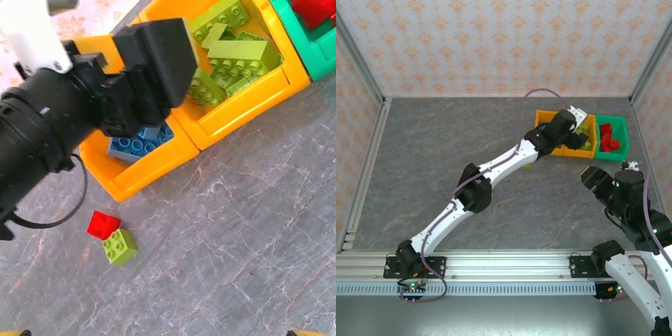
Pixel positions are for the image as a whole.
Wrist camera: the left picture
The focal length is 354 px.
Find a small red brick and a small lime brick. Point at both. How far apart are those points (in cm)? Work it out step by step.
Small red brick: pixel (103, 223), depth: about 44.2 cm
Small lime brick: pixel (121, 247), depth: about 41.1 cm
Gap in the image plane: about 3.7 cm
Depth gap = 44.2 - 41.1 = 3.1 cm
Straight-line distance = sqrt(gap in the image plane^2 + depth gap^2) = sqrt(3.7^2 + 3.1^2) = 4.8 cm
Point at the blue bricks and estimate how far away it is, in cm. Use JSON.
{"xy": [139, 146], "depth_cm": 41.0}
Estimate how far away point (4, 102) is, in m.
0.218
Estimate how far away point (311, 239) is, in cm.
30.2
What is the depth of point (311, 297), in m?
0.291
